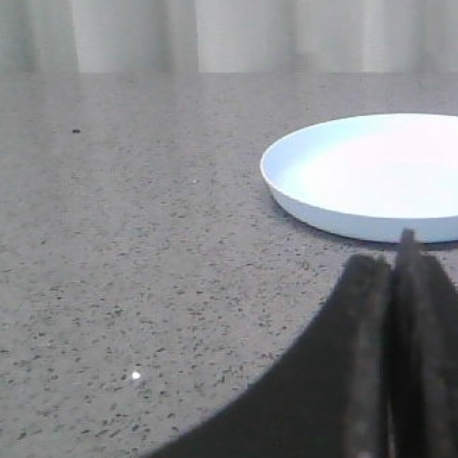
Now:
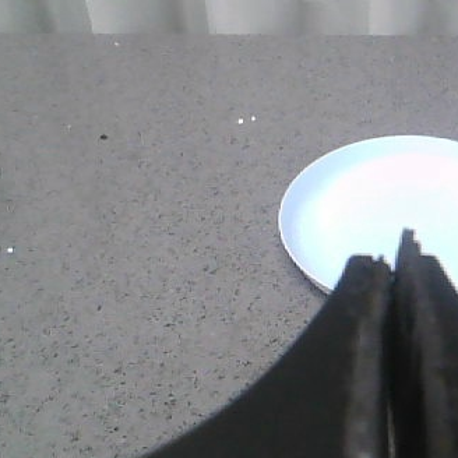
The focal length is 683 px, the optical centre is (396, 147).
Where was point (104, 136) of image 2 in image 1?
[75, 130]
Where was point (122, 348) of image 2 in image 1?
[60, 269]
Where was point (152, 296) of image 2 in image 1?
[105, 232]
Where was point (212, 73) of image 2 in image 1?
[199, 94]
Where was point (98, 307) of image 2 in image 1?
[39, 239]
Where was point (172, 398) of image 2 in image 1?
[114, 306]
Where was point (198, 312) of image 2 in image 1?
[158, 242]
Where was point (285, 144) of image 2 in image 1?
[271, 135]
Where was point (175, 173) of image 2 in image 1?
[147, 152]
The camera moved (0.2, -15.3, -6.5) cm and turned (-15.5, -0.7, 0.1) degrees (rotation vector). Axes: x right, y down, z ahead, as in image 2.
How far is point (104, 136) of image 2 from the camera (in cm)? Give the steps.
Match in image 1: (75, 130)
Lens distortion: small
With the camera's turn undone = (75, 130) rotated by (15.5, 0.7, -0.1) degrees = (71, -60)
Parallax in y = -60 - 136 = -196 px
Pixels from centre = -60 - 147 = -207 px
Depth = (focal length × move down - pixels from centre × move ahead) / parallax = (683 × (-15.3) - (-207) × (-6.5)) / (-196) = (-10449.9 - 1345.5) / (-196) = -11795.4 / (-196) = 60.2 cm
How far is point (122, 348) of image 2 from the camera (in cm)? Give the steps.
Match in image 1: (60, 269)
Lens distortion: small
With the camera's turn undone = (60, 269) rotated by (15.5, 0.7, -0.1) degrees = (74, 83)
Parallax in y = 83 - 348 = -265 px
Pixels from centre = 83 - 147 = -64 px
Depth = (focal length × move down - pixels from centre × move ahead) / parallax = (683 × (-15.3) - (-64) × (-6.5)) / (-265) = (-10449.9 - 416) / (-265) = -10865.9 / (-265) = 41.0 cm
